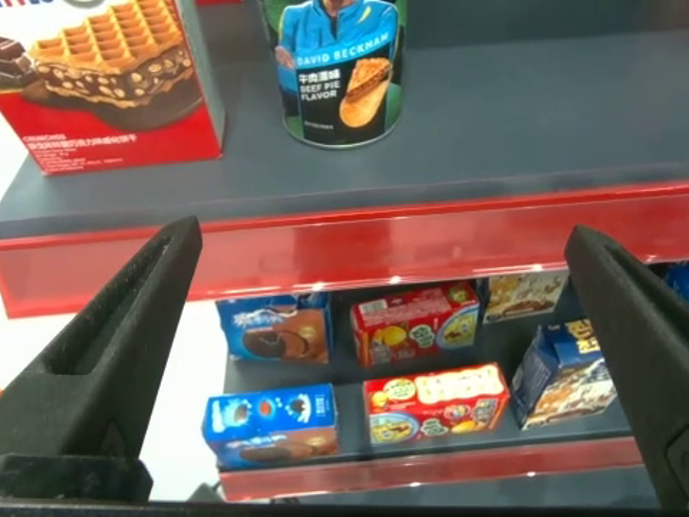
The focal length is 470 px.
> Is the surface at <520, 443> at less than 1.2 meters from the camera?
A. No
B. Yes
B.
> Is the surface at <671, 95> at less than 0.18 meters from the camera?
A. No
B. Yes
A.
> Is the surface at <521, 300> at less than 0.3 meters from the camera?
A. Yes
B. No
B.
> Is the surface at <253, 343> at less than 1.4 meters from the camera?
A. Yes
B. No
A.
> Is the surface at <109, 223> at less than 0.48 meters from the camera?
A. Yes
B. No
A.
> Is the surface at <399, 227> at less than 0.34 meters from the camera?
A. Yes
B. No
A.
